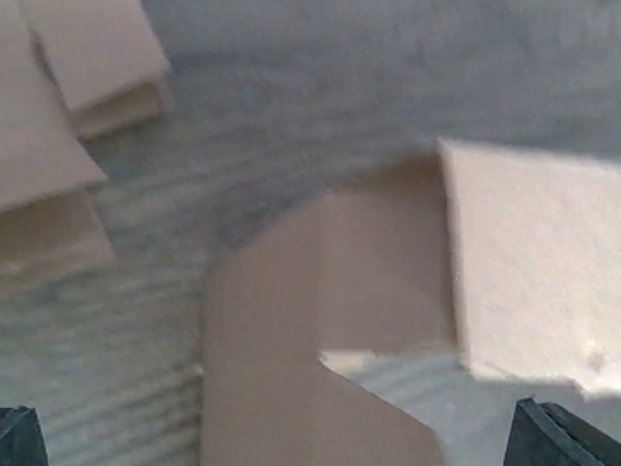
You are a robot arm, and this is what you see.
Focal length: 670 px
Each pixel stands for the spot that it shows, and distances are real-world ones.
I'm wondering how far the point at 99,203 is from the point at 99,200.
2 millimeters

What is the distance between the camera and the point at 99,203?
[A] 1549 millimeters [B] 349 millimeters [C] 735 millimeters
[B]

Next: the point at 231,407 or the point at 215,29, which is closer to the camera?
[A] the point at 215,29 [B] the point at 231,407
[B]

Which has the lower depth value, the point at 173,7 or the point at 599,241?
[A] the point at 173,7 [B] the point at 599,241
[B]

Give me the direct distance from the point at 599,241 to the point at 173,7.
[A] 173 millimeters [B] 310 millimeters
[B]

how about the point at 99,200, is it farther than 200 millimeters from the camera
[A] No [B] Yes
[B]

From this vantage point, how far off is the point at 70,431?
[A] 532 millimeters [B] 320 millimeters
[B]

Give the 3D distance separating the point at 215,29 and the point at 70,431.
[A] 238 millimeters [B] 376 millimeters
[A]

